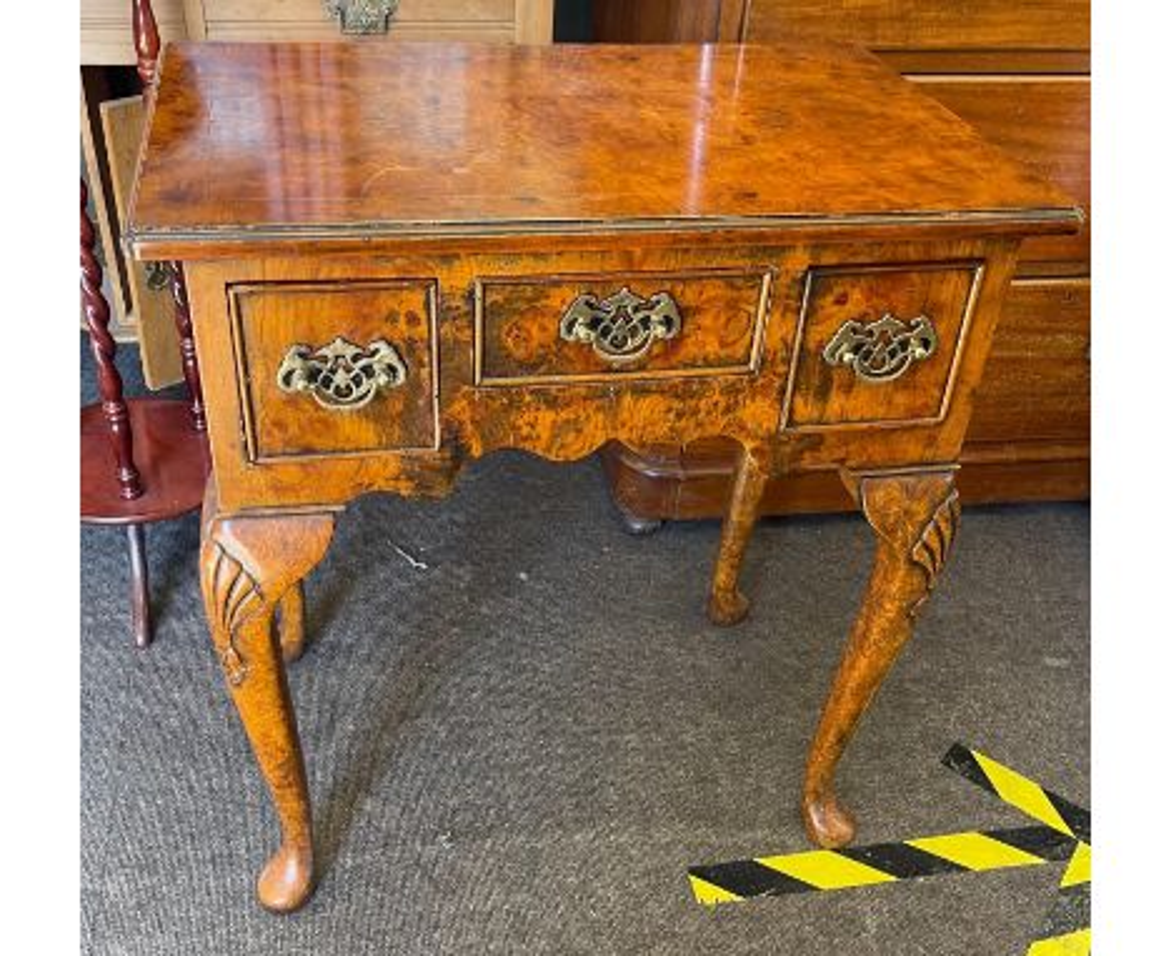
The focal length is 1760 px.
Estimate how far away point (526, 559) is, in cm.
236.8
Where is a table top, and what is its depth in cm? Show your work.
Location: (556, 141)
Edge pixels: (151, 133), (1074, 208)
Apparent span = √((1074 - 151)² + (208 - 133)²) = 926 px
Physical span ≈ 83.6 cm
Depth = focal length × physical span / apparent span = 1760 × 83.6 / 926 = 158.9 cm
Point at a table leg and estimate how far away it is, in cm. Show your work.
Location: (261, 666)
Edge pixels: (251, 521), (286, 912)
Apparent span = √((286 - 251)² + (912 - 521)²) = 393 px
Physical span ≈ 35.7 cm
Depth = focal length × physical span / apparent span = 1760 × 35.7 / 393 = 159.9 cm
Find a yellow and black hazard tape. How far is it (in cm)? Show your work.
Location: (879, 862)
Edge pixels: (694, 887), (1074, 842)
Apparent span = √((1074 - 694)² + (887 - 842)²) = 383 px
Physical span ≈ 42.4 cm
Depth = focal length × physical span / apparent span = 1760 × 42.4 / 383 = 194.8 cm
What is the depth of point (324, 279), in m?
1.438
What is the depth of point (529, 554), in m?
2.379
